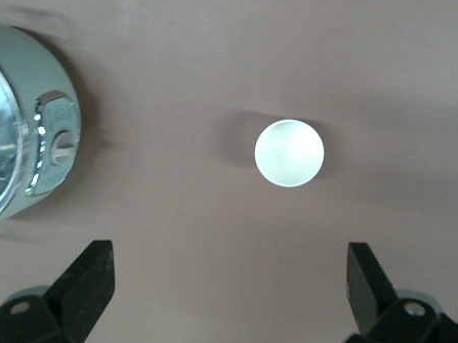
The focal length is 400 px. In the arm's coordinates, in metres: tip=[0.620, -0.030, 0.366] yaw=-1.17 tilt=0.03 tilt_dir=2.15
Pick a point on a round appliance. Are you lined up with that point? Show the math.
Round appliance: pixel (2, 120)
Going straight down, the gripper lands at: (255, 145)
Error right in the picture ~ -0.307 m
Error up in the picture ~ 0.030 m
Picture right, in the arm's axes = (cos(yaw), sin(yaw)) = (cos(-1.17), sin(-1.17)) = (0.390, -0.921)
Picture up, in the arm's axes = (-sin(yaw), cos(yaw)) = (0.921, 0.390)
Move = error right * picture right + error up * picture up = -0.307 * (0.390, -0.921) + 0.030 * (0.921, 0.390) = (-0.092, 0.294) m
New position = tip + move = (0.620, -0.030) + (-0.092, 0.294) = (0.528, 0.264) m
Length of the move = sqrt((-0.092)**2 + 0.294**2) = 0.308 m
Lined up (within 0.02 m)? 0.308 >= 0.02, so no
